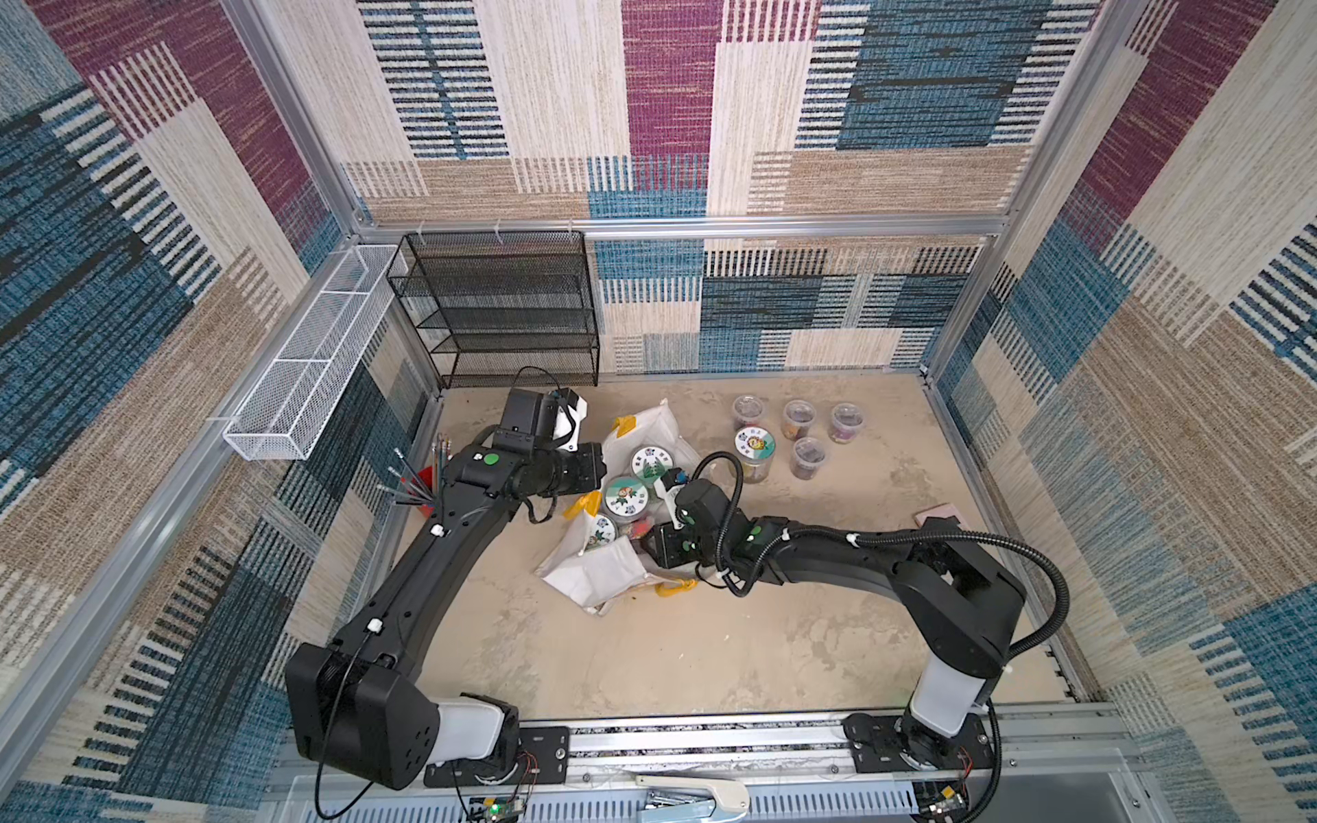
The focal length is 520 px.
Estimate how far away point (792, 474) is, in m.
1.060
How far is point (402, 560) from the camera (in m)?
0.471
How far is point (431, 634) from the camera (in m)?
0.456
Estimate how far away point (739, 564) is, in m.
0.665
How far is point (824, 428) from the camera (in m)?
1.133
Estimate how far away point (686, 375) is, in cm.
126.2
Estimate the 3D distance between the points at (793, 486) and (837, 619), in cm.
26.9
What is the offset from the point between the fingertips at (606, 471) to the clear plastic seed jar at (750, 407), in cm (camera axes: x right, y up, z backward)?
27.1, 10.9, -30.0
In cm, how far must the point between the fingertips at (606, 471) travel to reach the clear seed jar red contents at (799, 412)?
47.8
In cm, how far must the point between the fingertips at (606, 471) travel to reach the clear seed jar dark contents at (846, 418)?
54.8
